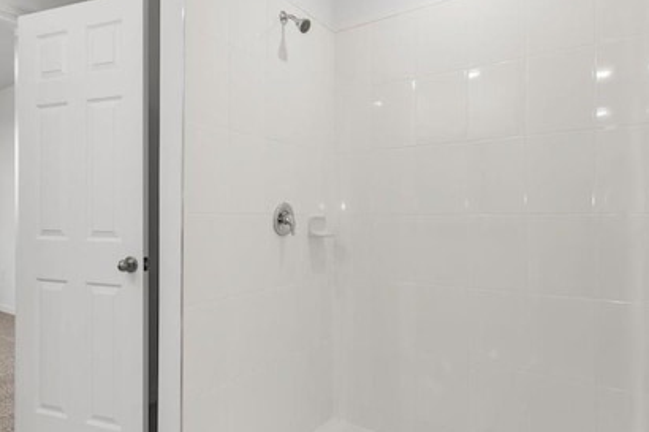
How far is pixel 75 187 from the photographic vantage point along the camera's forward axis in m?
1.98

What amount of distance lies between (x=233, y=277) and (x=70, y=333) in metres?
0.78

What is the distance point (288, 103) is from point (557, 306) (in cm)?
144

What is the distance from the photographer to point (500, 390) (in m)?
2.15

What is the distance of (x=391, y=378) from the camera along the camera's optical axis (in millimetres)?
2421

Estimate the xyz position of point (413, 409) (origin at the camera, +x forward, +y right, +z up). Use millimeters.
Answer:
(2358, 422, -933)

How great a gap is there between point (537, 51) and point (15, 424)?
2994 mm

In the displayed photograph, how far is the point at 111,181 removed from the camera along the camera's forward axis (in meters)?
1.93

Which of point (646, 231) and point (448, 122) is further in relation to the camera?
point (448, 122)

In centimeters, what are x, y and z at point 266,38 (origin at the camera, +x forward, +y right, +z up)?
(210, -26, 78)

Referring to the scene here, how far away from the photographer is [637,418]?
189 cm

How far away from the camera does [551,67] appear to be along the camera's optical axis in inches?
80.6

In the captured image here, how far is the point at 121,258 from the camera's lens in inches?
75.5

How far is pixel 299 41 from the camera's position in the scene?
2.31 meters

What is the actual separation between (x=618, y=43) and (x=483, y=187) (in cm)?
71

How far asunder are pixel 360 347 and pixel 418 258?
1.91ft

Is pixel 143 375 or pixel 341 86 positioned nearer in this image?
pixel 143 375

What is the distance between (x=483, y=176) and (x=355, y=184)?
2.08ft

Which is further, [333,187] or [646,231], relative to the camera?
[333,187]

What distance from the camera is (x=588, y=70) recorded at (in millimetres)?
1973

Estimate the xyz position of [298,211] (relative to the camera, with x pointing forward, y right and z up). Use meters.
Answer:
(2.33, -0.13, 0.02)
